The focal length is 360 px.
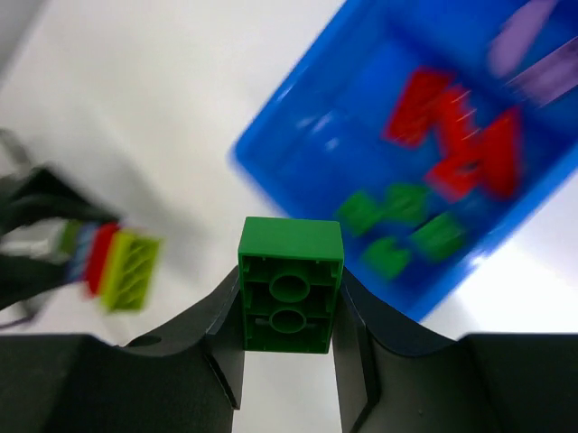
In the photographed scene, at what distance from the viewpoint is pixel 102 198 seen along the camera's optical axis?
465 mm

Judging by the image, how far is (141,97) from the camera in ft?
1.475

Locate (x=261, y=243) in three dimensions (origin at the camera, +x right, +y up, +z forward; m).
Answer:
(-0.011, -0.007, 0.112)

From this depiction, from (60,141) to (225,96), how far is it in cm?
27.8

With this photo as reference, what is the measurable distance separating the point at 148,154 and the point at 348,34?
0.284 m

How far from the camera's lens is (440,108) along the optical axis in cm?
28.8

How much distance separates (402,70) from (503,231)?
0.595 feet

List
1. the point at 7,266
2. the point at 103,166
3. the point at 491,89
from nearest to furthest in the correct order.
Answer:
the point at 491,89 → the point at 7,266 → the point at 103,166

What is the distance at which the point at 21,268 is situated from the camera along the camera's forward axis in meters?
0.308

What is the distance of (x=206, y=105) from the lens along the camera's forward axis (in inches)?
16.18

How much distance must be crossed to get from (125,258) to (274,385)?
0.645ft

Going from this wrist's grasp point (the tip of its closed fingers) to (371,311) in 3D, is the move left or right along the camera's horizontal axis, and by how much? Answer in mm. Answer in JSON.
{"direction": "right", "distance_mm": 23}

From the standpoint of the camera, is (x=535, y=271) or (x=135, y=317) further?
(x=135, y=317)

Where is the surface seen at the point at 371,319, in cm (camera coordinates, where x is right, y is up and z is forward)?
(1.9, -2.5, 8.9)

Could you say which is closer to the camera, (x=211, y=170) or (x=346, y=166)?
(x=346, y=166)

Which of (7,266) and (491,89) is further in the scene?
(7,266)

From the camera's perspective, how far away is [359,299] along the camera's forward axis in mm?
104

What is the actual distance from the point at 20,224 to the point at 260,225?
21.9cm

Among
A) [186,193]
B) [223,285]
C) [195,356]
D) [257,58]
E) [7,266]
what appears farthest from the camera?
[186,193]

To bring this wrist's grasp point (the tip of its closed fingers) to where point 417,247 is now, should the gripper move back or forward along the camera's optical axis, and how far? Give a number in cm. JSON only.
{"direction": "forward", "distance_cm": 15.0}

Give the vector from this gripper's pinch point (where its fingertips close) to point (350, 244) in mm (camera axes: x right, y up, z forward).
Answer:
(53, 0, 174)

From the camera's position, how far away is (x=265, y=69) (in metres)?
0.385

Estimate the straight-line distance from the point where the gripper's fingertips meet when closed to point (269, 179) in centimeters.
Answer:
15.0

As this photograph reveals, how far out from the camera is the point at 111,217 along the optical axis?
0.329m

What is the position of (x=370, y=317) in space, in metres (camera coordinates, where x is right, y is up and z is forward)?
(0.019, -0.024, 0.089)

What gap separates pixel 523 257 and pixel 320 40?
0.779 ft

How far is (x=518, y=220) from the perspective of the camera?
8.67 inches
